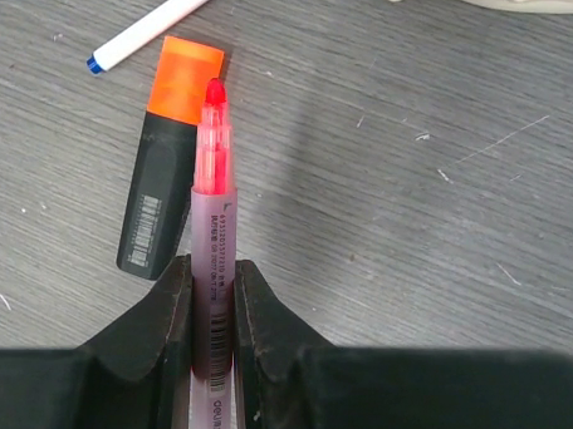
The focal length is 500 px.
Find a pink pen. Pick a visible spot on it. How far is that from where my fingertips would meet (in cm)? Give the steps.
Where the fingertips would meet: pixel (213, 269), depth ≈ 14.9 cm
Pink pen: pixel (215, 198), depth ≈ 11.8 cm
Forward = object depth − fingertip depth = 11.8 − 14.9 = -3.1 cm
Right of the fingertips ≈ 0.1 cm
Down from the fingertips ≈ -2.1 cm
Total distance = √(forward² + right² + down²) = √((-3.1)² + 0.1² + (-2.1)²) = 3.7 cm
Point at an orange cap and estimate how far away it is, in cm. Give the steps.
Location: (190, 65)
Edge pixels: (176, 119), (195, 43)
Size in pixels = √((195 − 176)² + (119 − 43)²) = 78 px
Physical size ≈ 3.2 cm
Distance = focal length × physical size / size in pixels = 500 × 3.2 / 78 = 20.5 cm
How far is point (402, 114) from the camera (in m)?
0.20
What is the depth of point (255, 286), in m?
0.12
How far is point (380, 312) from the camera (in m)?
0.21
